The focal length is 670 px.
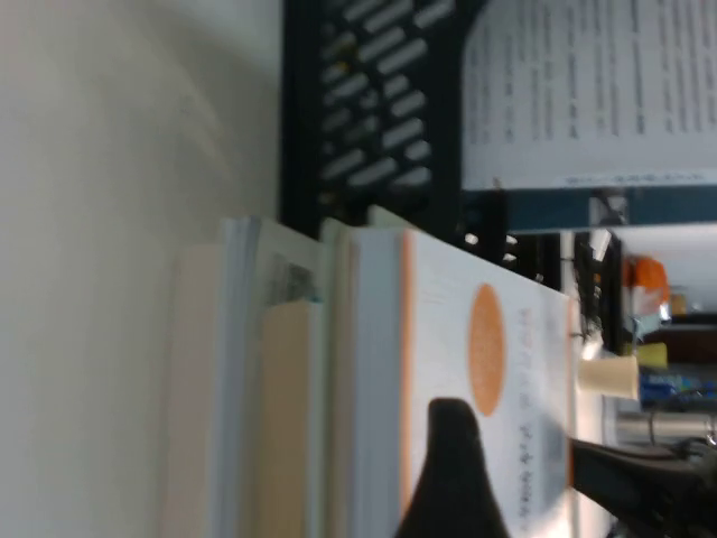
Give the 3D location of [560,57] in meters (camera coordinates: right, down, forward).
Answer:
(0.102, -0.109, 0.336)

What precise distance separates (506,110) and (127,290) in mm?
203

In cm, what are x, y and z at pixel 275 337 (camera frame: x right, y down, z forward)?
(-3.0, 2.3, 25.6)

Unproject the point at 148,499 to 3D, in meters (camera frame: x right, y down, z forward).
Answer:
(-0.083, 0.090, 0.276)

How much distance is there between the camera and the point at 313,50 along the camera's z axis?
37.1cm

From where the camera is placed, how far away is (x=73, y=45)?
27.1cm

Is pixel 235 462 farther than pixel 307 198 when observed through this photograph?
No

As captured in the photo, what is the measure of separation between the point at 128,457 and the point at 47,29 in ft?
0.553

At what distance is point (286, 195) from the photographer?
368 mm

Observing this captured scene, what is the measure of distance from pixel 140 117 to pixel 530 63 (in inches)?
7.49

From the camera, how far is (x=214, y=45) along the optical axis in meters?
0.347

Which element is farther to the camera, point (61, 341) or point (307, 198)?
point (307, 198)

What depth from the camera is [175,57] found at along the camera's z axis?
0.323 m

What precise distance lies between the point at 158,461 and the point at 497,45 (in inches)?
10.12

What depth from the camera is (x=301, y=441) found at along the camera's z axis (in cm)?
24.0

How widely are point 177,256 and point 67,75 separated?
0.086 meters

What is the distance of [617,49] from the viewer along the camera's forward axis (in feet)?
1.074

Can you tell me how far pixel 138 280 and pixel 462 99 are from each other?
0.572 feet

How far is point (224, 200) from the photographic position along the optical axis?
338 millimetres

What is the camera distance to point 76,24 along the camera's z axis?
0.274m
